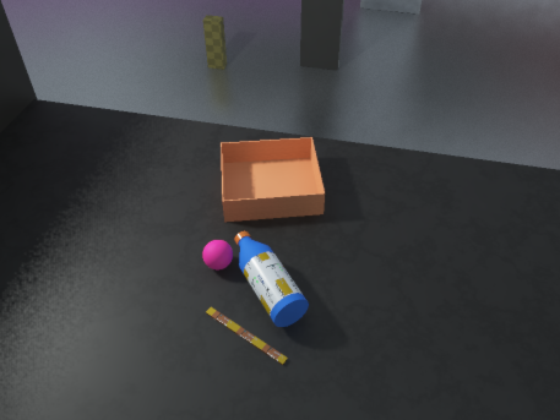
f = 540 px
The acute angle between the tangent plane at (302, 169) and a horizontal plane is 0°.
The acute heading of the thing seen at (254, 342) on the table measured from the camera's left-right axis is 37°.
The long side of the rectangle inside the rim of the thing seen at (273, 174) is 8.1 inches.
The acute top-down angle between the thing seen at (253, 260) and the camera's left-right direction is 62°.
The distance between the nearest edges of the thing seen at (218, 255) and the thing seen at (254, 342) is 3.0 inches.
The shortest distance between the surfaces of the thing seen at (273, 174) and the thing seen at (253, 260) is 2.7 inches.
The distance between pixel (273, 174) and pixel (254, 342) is 16.9 inches.
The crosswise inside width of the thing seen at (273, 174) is 7.2 inches.
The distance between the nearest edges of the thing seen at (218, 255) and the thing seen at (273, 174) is 3.2 inches.
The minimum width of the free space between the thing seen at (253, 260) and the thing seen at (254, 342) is 1.3 inches.
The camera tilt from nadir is 44°.
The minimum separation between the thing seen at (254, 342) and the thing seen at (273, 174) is 8.3 inches.
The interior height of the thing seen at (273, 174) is 2.3 inches.
